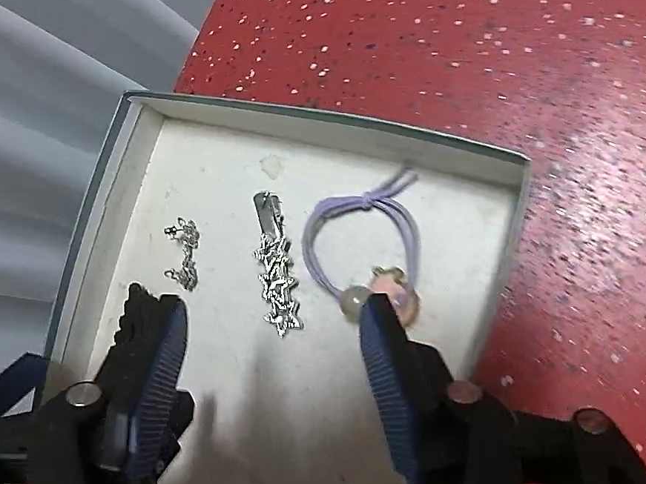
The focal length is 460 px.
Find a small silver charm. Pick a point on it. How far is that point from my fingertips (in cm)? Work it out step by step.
Where the fingertips would meet: pixel (274, 318), depth ≈ 12.9 cm
Small silver charm: pixel (273, 253), depth ≈ 20.4 cm
Forward = object depth − fingertip depth = 20.4 − 12.9 = 7.5 cm
Right of the fingertips ≈ 0.0 cm
Down from the fingertips ≈ -0.9 cm
Total distance = √(forward² + right² + down²) = √(7.5² + 0.0² + (-0.9)²) = 7.6 cm
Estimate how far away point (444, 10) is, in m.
0.19
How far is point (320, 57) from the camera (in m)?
0.22
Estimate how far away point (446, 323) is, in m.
0.16
